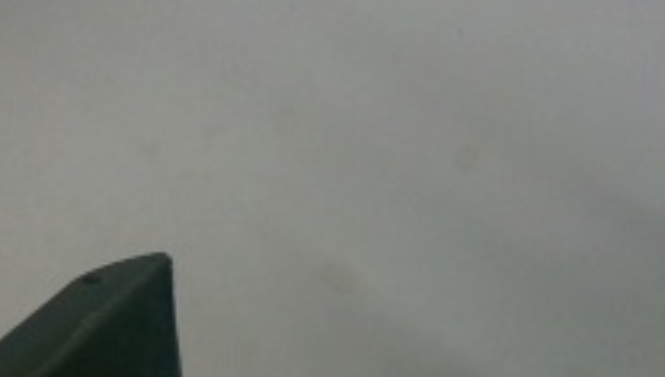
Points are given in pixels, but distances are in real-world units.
Measured point to point, the point at (x=513, y=273) and the point at (x=110, y=250) are 0.096 m apart.
Checking the point at (x=282, y=113) against the point at (x=513, y=273), the one with less depth is the point at (x=513, y=273).
Going straight from the point at (x=282, y=113) to the point at (x=663, y=123) covers 0.095 m.
In camera coordinates, the point at (x=503, y=276) has a depth of 0.153 m.
As the crow flies, the point at (x=465, y=241) to the point at (x=503, y=276) is 0.012 m.
Judging by eye, the point at (x=465, y=241) is 0.159 m from the camera.
The point at (x=110, y=250) lies at roughly 0.173 m from the camera.
